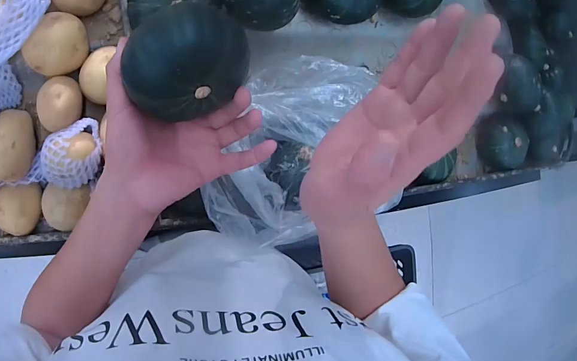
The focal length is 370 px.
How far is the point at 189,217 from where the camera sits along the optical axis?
0.417 metres

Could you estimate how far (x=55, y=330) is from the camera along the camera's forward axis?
269 millimetres

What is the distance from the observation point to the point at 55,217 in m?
0.356

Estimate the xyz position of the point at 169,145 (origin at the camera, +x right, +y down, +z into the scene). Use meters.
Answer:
(-0.092, -0.028, 0.275)

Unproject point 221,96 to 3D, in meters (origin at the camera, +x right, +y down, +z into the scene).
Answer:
(-0.045, -0.058, 0.247)

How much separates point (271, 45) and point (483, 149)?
407mm

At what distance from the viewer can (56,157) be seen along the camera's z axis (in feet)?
1.026

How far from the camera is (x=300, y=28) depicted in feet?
1.396

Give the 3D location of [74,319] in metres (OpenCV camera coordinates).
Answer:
(-0.184, 0.126, 0.269)

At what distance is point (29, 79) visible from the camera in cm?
35.4

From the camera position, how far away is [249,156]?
0.997 ft

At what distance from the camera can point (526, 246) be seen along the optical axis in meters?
1.853

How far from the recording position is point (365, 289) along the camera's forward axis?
0.309 meters
